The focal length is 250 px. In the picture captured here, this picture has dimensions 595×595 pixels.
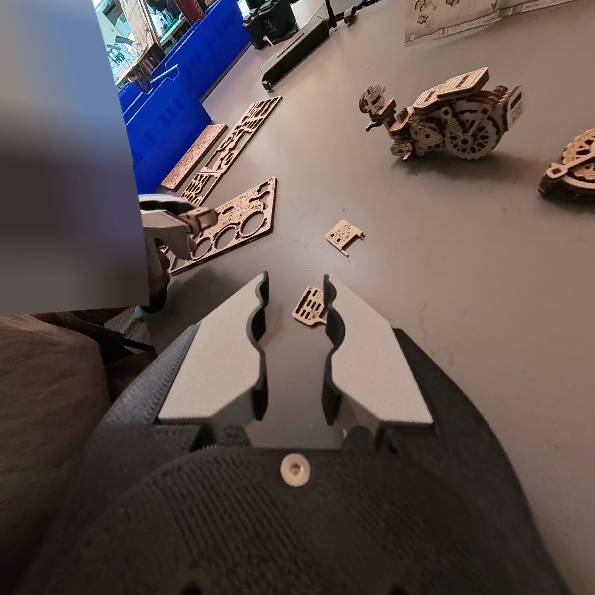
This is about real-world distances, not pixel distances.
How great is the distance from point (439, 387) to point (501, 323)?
0.276 feet

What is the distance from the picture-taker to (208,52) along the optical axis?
0.691 meters

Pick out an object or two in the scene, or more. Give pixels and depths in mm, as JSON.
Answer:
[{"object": "blue bin", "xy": [180, 96], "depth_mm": 505}, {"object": "partly built wooden motorcycle model", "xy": [451, 129], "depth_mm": 168}, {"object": "smaller round wooden assembly", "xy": [573, 174], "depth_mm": 127}]

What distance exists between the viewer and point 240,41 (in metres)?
0.725

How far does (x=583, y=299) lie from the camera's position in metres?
0.114

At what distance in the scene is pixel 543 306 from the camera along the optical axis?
0.120 m

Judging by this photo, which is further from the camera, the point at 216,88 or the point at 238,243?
the point at 216,88

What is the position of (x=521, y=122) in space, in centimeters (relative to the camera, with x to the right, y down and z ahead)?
(15.2, -11.9, 17.0)

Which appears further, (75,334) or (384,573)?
(75,334)

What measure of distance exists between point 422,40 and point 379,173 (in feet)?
0.577

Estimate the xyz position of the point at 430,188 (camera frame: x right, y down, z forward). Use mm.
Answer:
(98, -80, 184)

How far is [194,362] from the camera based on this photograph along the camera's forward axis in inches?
3.07

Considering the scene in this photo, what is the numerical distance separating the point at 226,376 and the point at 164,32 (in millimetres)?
5090

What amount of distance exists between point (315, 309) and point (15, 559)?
22.5 centimetres

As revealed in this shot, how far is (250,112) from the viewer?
44.8 cm

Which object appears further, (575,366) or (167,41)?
(167,41)

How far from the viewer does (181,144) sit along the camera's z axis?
546mm

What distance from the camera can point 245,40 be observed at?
0.736 metres
